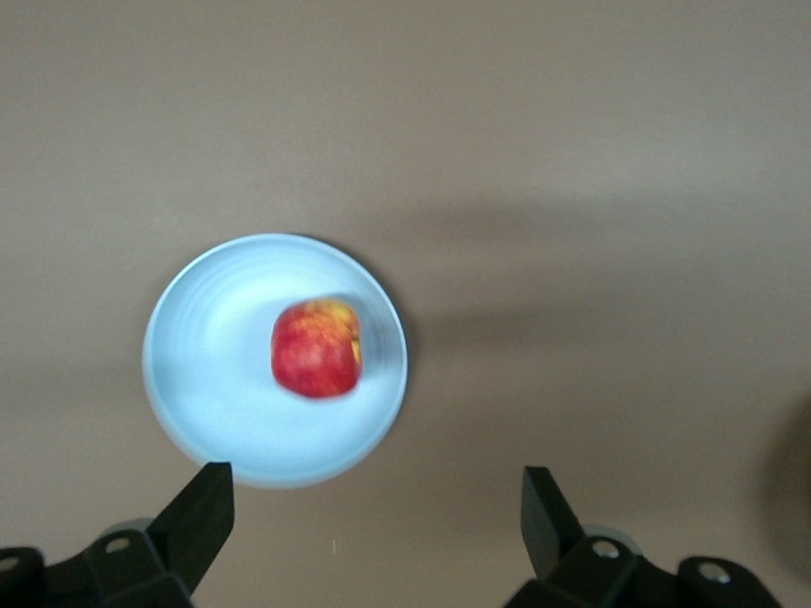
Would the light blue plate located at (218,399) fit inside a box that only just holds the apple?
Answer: No
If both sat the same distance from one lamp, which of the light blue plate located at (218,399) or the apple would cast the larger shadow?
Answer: The light blue plate
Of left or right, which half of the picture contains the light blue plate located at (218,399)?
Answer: Left
